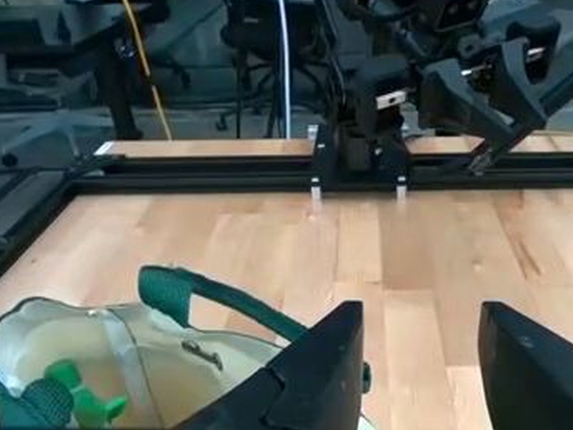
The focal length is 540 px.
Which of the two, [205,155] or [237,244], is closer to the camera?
[237,244]

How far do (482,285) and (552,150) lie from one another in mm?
356

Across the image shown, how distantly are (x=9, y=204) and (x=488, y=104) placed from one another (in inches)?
103.04

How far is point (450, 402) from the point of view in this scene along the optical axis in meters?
0.39

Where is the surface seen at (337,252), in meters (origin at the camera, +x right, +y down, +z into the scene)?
(0.056, 0.040, 0.576)

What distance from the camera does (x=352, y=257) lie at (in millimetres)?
564

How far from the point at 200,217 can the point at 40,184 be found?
239.0cm

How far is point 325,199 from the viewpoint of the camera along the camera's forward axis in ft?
2.23

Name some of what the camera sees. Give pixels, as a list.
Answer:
- spray bottle [89, 409]

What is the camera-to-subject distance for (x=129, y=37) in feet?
7.53

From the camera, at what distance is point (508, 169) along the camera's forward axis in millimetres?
681

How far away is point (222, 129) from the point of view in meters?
3.17

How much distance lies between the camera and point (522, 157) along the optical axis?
0.70 meters

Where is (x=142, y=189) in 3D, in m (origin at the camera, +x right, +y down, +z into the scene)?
(-0.182, -0.032, 0.731)

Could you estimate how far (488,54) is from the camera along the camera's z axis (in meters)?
0.41

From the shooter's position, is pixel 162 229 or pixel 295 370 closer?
pixel 295 370

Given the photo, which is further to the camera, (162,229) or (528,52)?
(162,229)

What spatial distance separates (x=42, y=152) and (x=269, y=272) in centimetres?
281.5
